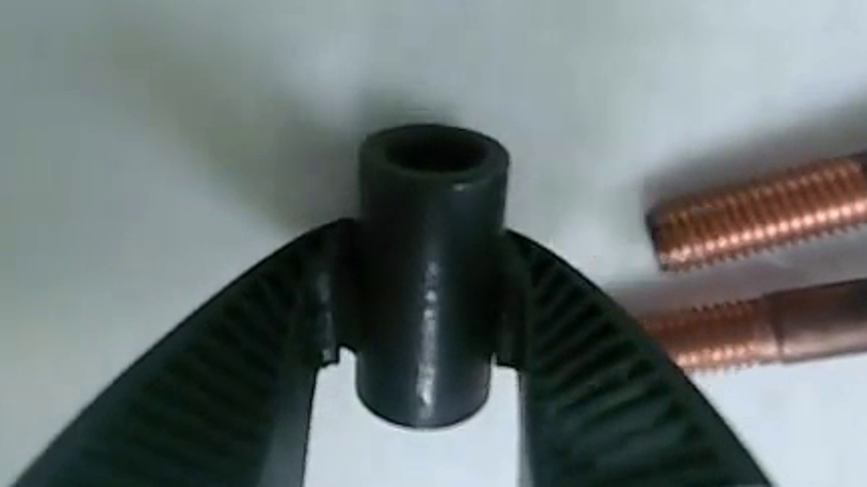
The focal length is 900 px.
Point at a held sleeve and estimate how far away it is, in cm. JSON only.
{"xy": [429, 300], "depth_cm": 12.4}
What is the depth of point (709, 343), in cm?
14.0
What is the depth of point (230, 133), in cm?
13.5
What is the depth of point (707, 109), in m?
0.130
